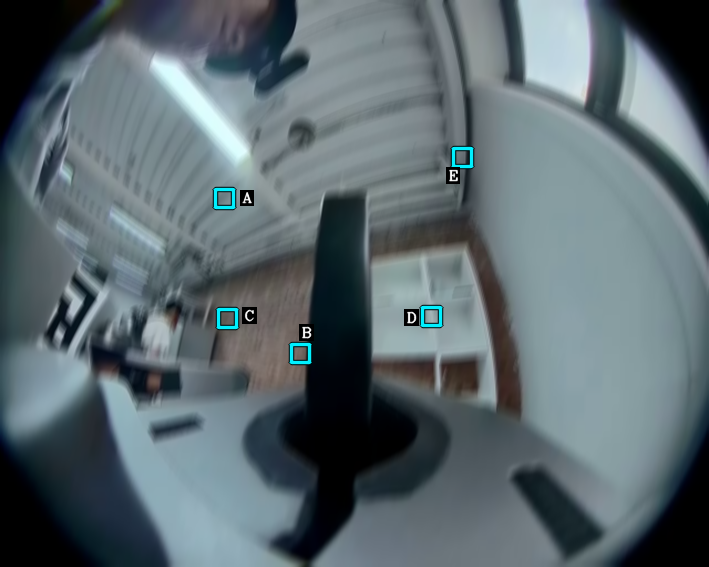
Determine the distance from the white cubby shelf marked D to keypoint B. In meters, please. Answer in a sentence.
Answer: The actual distance between the white cubby shelf marked D and keypoint B is close to 1.16m.
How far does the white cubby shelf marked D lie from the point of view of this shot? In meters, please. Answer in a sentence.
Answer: The white cubby shelf marked D appears at a camera distance of 0.89m.
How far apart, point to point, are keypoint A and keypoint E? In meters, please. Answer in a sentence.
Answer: Going straight from keypoint A to keypoint E covers 2.68m.
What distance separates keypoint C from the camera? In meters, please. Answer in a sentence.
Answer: The depth at keypoint C is 2.10m.
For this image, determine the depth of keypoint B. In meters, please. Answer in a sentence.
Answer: Along the camera's viewing axis, keypoint B is 1.43m out.
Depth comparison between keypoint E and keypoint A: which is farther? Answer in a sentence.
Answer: Between keypoint E and keypoint A, the one lying at greater depth is keypoint A.
